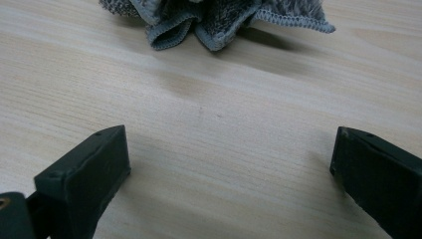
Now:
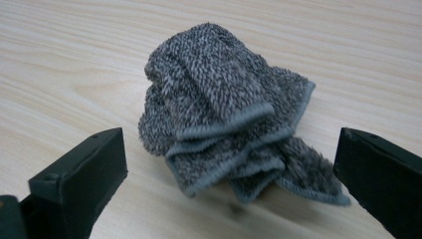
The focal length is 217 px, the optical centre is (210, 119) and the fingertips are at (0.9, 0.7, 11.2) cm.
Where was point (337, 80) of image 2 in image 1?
out of view
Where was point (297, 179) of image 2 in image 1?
[276, 5]
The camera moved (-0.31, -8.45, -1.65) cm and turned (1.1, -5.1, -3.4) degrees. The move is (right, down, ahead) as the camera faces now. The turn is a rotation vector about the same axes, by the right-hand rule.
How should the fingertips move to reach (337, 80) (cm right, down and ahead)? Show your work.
Match in image 1: out of view, so can't triangulate
Depth by eye ≈ 18.2 cm
Right of the camera ≈ 10.8 cm
Down from the camera ≈ -3.3 cm
From the fingertips = (right, down, depth) - fingertips = (10.8, -3.3, 18.2) - (0.9, 0.7, 11.2) = (9.9, -4.0, 7.0) cm
If I closed now, would that point be between the fingertips? no
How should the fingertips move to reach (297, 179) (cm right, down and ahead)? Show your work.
Match in image 1: (276, 5)
Lens distortion: small
Corrected for the turn = (276, 5) rotated by (-1.1, 5.1, 3.4) degrees = (304, 11)
Parallax in y = 11 - 179 = -168 px
Pixels from centre = 11 - 119 = -108 px
Depth = (focal length * move down - pixels from centre * move ahead) / parallax = (217 * (-8.45) - (-108) * (-1.65)) / (-168) = (-1833.65 - 178.2) / (-168) = -2011.85 / (-168) = 12.0 cm
Right of the camera = (x - centre x) * depth / focal length = (297 - 210) * 12.0 / 217 = 4.8 cm
Down from the camera = (y - centre y) * depth / focal length = (179 - 119) * 12.0 / 217 = 3.3 cm
From the fingertips = (right, down, depth) - fingertips = (4.8, 3.3, 12.0) - (0.9, 0.7, 11.2) = (3.9, 2.6, 0.8) cm
If I closed now, would that point be between the fingertips? no
